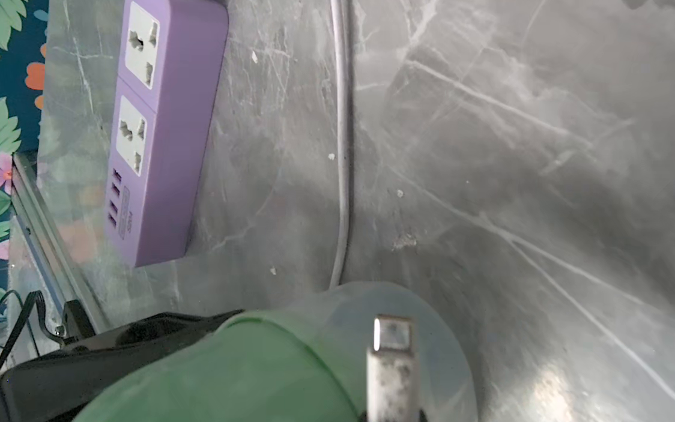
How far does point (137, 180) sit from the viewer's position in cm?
25.0

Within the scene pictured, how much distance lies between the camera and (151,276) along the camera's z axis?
0.325 metres

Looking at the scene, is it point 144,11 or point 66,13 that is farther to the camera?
point 66,13

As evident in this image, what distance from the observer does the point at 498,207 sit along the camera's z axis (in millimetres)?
131

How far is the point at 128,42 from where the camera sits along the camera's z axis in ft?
0.772

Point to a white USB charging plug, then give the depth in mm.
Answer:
[389,369], 87 mm

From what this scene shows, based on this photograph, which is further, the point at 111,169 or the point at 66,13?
the point at 66,13

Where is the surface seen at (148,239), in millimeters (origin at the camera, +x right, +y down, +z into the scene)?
(-115, 16, 263)

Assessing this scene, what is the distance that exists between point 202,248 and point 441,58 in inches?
7.53

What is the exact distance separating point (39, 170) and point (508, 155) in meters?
0.543

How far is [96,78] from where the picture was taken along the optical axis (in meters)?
0.353

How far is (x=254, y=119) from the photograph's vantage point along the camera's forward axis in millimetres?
216

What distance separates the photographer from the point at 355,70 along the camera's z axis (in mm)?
166

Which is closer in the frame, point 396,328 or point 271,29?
point 396,328

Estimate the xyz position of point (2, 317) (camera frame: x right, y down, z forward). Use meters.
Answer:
(-0.510, 0.151, 0.685)

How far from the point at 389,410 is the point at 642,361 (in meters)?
0.078

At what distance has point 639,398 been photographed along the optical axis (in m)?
0.109

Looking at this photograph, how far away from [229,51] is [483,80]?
0.482 ft
